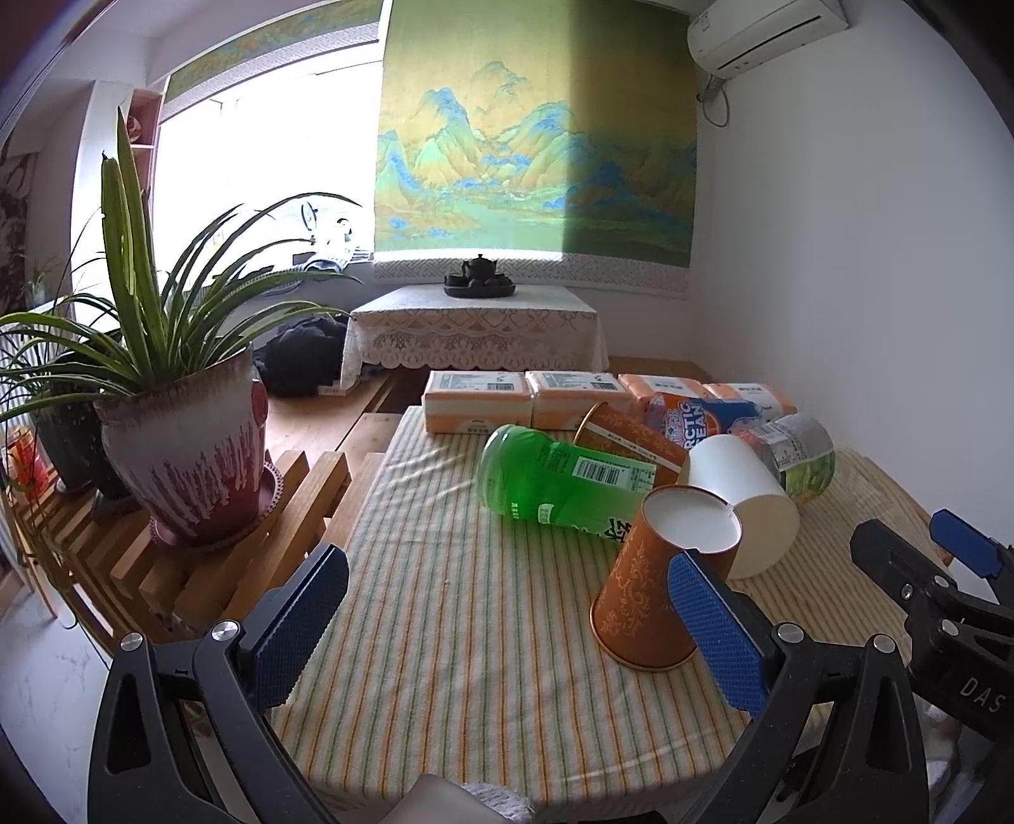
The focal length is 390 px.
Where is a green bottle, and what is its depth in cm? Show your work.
Location: (530, 476)
Endpoints: (551, 523), (574, 445)
Size in the image = √((574 − 551)² + (523 − 445)²) = 81 px
Actual size ≈ 5.5 cm
Depth = focal length × actual size / size in the image = 390 × 5.5 / 81 = 26.5 cm
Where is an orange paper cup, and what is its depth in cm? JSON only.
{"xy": [635, 622], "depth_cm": 17.1}
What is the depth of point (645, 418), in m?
0.383
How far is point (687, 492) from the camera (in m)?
0.183
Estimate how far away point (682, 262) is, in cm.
159.9
